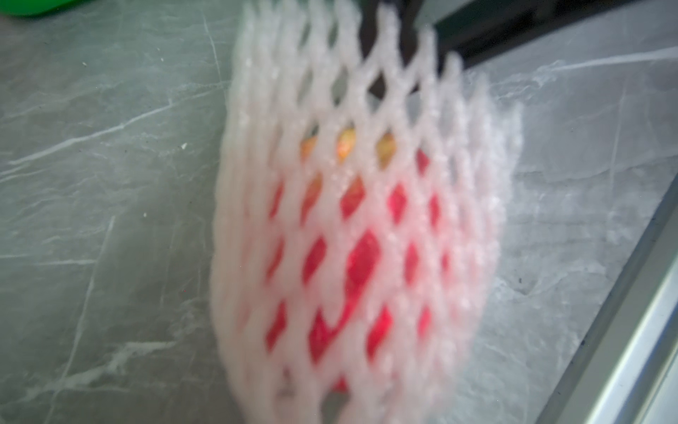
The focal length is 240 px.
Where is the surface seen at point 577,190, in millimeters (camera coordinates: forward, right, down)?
(116, 121, -8)

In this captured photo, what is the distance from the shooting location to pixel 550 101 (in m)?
0.121

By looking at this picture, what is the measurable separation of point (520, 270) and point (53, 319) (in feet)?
0.714

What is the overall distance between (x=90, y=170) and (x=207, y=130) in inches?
2.36

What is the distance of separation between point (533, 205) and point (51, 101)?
24.7cm

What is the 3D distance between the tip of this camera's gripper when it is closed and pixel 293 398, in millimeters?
35

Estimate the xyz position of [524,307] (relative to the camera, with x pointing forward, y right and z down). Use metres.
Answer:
(0.110, 0.089, 0.043)

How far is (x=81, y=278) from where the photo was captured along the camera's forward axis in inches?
4.36

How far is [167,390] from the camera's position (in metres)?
0.105

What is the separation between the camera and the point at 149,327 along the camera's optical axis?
0.108 metres

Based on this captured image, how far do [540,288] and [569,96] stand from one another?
3.67 inches

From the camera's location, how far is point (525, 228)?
114 millimetres

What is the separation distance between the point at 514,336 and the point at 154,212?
17.7 centimetres

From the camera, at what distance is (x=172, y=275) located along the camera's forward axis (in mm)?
111

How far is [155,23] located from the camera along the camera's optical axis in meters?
0.127

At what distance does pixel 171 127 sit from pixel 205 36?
50 millimetres

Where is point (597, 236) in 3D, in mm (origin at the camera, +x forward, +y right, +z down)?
(113, 127, 13)

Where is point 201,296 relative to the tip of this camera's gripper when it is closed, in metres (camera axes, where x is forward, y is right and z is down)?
(0.015, -0.061, -0.012)

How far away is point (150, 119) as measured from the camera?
0.394 ft

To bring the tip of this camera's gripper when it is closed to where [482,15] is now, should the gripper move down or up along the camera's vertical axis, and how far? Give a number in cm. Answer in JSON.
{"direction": "up", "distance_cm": 8.8}

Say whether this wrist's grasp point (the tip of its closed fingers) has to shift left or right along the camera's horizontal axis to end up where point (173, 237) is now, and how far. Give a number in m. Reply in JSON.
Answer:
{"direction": "left", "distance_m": 0.076}

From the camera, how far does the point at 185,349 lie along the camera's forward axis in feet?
0.352
